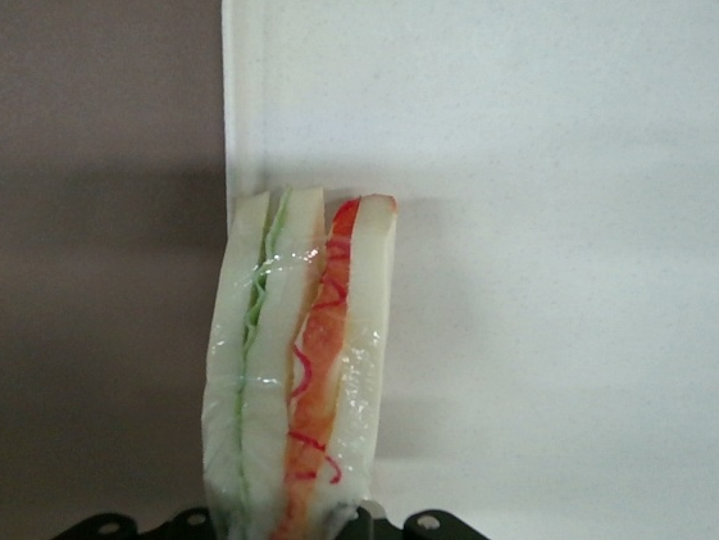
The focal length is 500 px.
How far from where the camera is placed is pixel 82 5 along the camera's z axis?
0.17 metres

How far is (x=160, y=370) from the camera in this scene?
0.21 metres

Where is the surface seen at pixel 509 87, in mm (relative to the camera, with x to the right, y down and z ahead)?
(51, -61, 170)

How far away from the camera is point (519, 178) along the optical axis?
17.7cm

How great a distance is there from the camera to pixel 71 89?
0.590ft

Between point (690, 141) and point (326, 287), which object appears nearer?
point (326, 287)

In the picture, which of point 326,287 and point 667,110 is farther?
point 667,110

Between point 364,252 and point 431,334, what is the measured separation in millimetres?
72

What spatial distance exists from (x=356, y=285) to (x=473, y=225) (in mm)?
71

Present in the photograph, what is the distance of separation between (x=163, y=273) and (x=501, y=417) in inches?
5.83

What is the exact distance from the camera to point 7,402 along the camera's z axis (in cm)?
21.5

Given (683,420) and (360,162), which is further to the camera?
(683,420)

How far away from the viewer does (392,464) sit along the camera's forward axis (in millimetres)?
209

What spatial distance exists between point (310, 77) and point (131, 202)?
3.25 inches

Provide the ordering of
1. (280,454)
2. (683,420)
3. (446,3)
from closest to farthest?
1. (280,454)
2. (446,3)
3. (683,420)

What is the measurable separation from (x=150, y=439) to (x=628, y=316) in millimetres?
205

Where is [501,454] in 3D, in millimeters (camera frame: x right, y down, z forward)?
(60, 78, 205)

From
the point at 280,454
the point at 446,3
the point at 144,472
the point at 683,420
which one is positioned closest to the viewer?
the point at 280,454

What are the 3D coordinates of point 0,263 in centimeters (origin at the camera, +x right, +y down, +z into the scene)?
(-14.4, -0.2, 19.8)

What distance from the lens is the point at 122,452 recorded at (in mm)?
219

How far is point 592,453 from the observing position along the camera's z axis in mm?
203

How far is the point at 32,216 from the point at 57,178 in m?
0.02

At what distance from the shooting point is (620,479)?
0.20m
